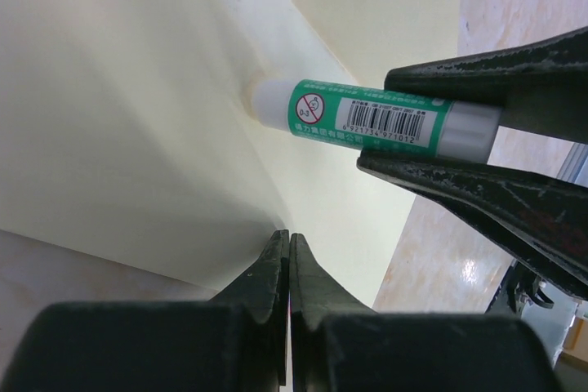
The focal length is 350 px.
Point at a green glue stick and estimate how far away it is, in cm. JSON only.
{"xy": [349, 116], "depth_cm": 10.2}
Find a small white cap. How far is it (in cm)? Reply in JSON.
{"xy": [273, 90], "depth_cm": 12.0}
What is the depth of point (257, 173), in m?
0.140
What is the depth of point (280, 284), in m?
0.092
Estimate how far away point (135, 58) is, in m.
0.102
